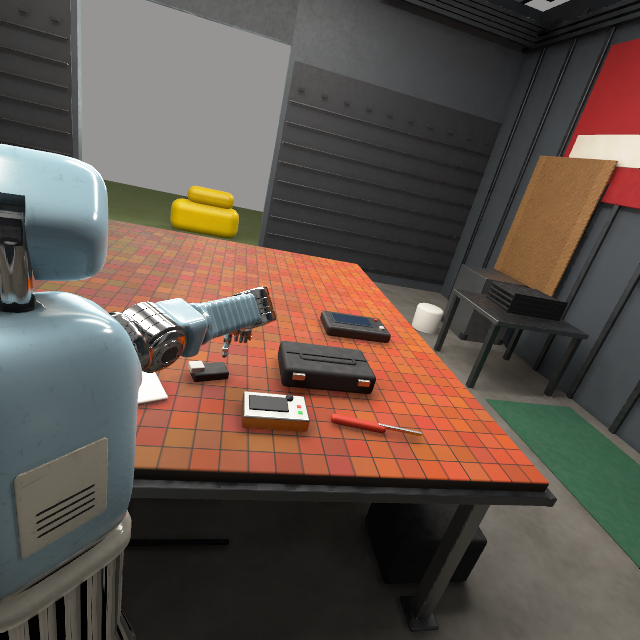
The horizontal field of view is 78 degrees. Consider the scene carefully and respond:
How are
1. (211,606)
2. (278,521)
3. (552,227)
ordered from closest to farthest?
1. (211,606)
2. (278,521)
3. (552,227)

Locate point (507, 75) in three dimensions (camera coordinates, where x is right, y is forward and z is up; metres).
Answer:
(2.713, 5.666, 3.538)

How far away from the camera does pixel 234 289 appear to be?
2350mm

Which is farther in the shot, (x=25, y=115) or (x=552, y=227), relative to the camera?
(x=25, y=115)

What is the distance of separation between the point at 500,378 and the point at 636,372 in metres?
1.157

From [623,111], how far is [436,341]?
9.781ft

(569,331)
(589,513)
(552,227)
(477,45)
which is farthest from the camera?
(477,45)

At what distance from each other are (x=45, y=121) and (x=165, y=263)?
4108 mm

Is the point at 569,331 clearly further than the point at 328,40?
No

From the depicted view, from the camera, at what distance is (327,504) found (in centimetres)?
218.1

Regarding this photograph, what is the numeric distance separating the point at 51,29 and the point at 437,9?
15.410 ft

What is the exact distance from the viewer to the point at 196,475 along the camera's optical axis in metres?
1.067

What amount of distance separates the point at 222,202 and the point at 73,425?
21.963 feet

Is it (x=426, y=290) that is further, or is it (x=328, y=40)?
(x=426, y=290)

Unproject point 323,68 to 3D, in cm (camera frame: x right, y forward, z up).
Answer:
(4.7, 523.8, 336.4)

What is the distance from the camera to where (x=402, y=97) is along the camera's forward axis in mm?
5542

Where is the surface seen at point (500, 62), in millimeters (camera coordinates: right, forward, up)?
(2572, 5578, 3668)

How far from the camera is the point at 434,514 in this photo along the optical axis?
1895 mm

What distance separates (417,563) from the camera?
1793 millimetres

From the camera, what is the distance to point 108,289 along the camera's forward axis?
195.8cm

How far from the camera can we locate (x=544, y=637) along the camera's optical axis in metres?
1.776

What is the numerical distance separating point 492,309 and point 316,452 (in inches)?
125.25

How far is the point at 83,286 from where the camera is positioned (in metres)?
1.925
